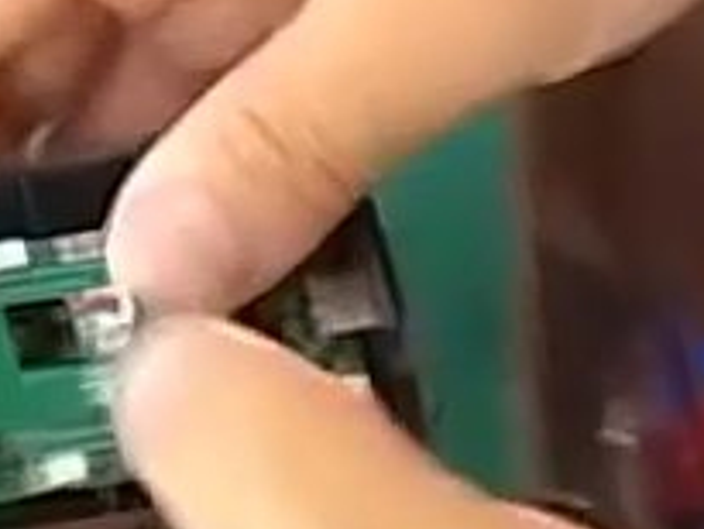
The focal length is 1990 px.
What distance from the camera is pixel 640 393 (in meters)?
0.525

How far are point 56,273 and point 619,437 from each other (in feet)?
1.029

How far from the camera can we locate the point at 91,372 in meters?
0.228

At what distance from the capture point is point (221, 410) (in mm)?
205

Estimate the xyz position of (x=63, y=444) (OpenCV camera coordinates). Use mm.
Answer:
(-31, 20, 222)

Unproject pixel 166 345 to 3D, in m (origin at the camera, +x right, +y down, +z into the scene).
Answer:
(-0.020, 0.008, 0.215)

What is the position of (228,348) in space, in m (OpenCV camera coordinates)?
(-0.013, 0.009, 0.211)

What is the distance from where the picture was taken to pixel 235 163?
22.6 cm

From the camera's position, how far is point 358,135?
0.726 ft

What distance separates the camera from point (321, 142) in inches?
8.75

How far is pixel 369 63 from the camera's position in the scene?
217mm

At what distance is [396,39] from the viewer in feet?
0.706

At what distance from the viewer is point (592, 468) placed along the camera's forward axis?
0.527 metres
